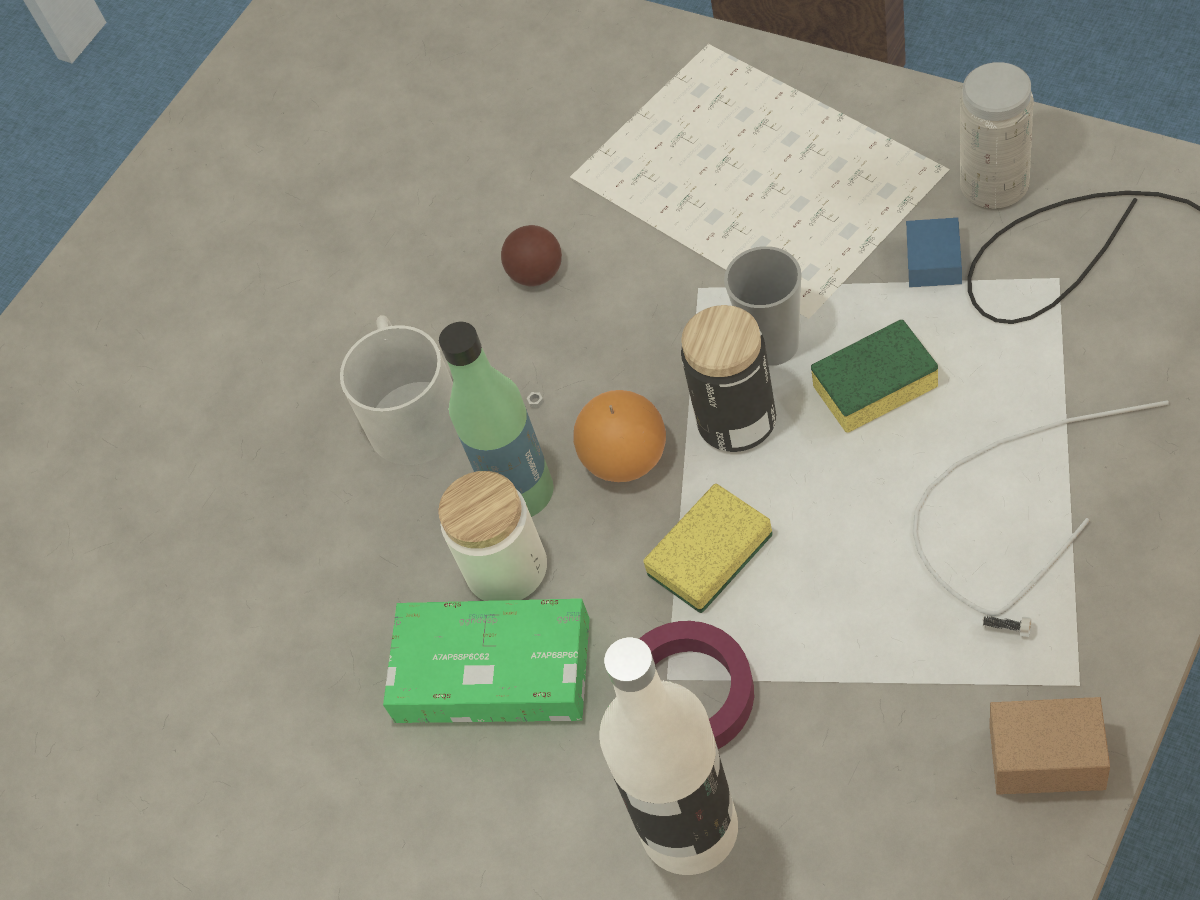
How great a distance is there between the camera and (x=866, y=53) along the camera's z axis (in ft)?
9.520

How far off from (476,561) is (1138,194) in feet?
2.266

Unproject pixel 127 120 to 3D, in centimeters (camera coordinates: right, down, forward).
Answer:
(-85.3, -59.5, 322.8)

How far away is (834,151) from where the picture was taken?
170.5cm

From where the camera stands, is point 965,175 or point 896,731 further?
point 965,175

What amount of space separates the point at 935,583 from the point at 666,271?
0.408 meters

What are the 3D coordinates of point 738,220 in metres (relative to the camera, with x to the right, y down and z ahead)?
(0.130, -0.216, 1.680)

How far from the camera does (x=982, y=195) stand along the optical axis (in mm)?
1621

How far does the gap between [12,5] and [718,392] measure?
247.5 centimetres

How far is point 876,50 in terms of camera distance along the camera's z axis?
288.4cm

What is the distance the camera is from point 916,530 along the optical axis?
1472mm

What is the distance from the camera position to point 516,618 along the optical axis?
1.454 metres

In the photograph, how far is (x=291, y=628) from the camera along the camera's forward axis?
60.19 inches

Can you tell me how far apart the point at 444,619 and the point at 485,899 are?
9.04 inches

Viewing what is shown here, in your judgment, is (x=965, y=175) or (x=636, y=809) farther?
(x=965, y=175)

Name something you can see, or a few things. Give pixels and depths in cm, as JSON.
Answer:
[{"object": "jar", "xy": [728, 378], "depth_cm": 145.1}, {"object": "ball", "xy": [531, 255], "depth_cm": 163.7}]

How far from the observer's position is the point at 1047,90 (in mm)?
2901

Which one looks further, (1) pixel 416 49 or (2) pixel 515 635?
(1) pixel 416 49
